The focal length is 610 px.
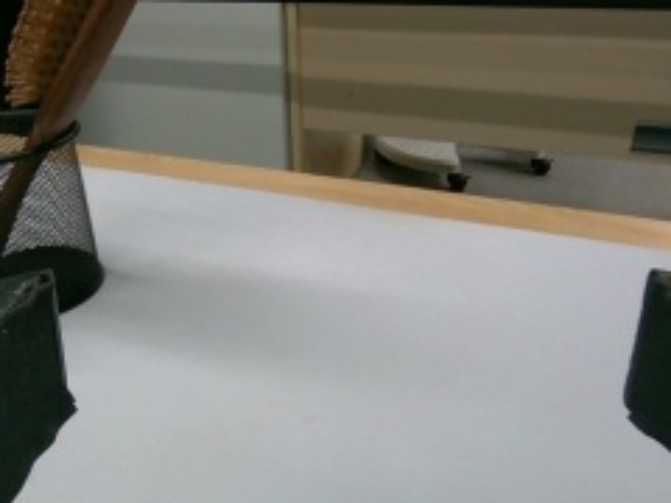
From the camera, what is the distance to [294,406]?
0.895ft

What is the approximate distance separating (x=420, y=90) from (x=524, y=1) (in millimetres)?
468

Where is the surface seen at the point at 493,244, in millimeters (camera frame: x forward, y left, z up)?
(409, -103, 4)

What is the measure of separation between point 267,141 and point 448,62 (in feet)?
1.666

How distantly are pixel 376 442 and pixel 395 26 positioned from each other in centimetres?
131.5

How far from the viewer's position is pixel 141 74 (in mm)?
1650

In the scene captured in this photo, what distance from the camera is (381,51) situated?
1456 mm

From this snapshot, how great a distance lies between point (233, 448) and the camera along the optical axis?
24.9cm

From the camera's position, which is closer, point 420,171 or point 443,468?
point 443,468

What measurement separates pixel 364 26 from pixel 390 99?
0.599 ft

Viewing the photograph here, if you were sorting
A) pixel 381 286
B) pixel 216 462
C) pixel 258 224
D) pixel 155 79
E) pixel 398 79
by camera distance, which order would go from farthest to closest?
pixel 155 79
pixel 398 79
pixel 258 224
pixel 381 286
pixel 216 462

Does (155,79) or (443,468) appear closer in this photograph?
(443,468)

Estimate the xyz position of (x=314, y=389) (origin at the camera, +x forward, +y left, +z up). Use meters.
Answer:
(0.283, 0.010, -0.065)

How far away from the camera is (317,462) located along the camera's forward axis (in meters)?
0.245

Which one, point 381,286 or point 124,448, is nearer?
point 124,448

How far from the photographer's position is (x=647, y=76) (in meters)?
1.303

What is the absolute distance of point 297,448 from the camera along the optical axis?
25.0cm

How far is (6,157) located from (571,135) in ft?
4.401

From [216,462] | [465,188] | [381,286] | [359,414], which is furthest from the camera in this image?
[465,188]

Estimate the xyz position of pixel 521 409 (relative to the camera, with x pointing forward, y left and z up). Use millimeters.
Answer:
(274, -81, -70)

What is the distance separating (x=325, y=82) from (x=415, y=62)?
0.761 feet

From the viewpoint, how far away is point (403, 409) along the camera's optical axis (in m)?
0.273

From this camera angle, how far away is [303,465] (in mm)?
243
